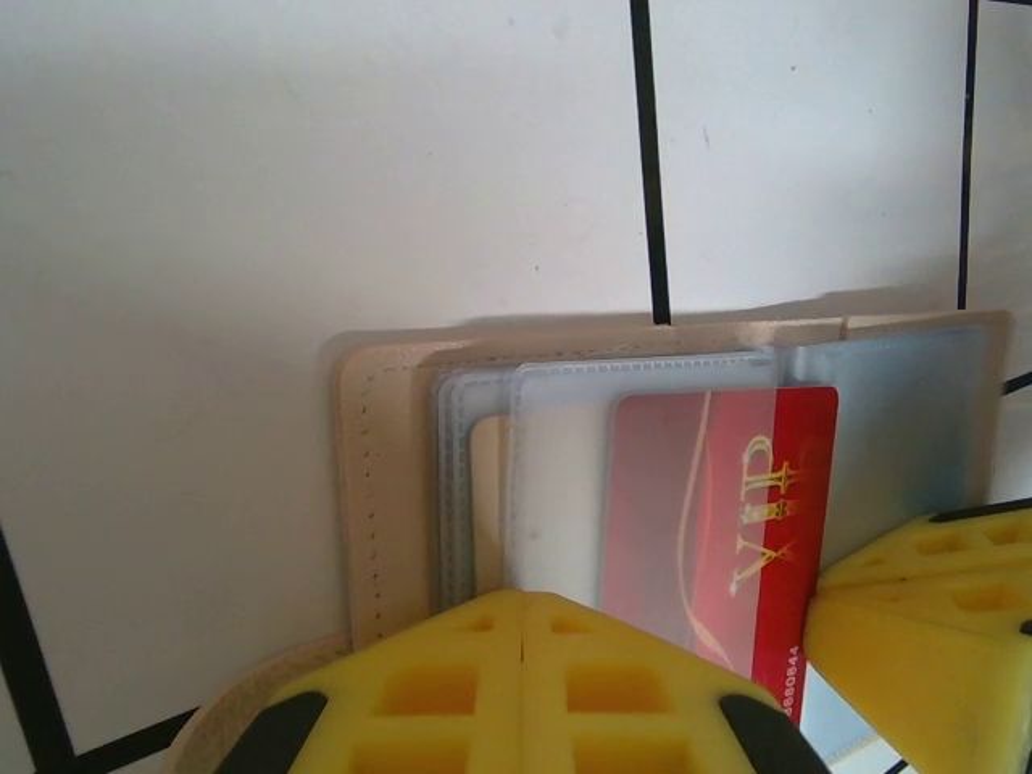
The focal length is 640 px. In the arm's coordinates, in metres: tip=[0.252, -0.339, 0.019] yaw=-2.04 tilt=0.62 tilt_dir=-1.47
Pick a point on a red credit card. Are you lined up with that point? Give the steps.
Red credit card: at (710, 500)
Spot straight below the gripper: (491, 596)
Gap right in the image ≈ 0.040 m
Gap up in the image ≈ 0.012 m
Image right, in the arm's axes = (cos(yaw), sin(yaw)) = (cos(-2.04), sin(-2.04)) = (-0.452, -0.892)
Image up, in the arm's axes = (-sin(yaw), cos(yaw)) = (0.892, -0.452)
Move = gap right × image right + gap up × image up = 0.040 × (-0.452, -0.892) + 0.012 × (0.892, -0.452) = (-0.007, -0.041) m
Target = tip + move = (0.252, -0.339) + (-0.007, -0.041) = (0.245, -0.380) m
Distance to move = √((-0.007)² + (-0.041)²) = 0.042 m
Lined up (within 0.02 m)? 0.042 ≥ 0.02, so no
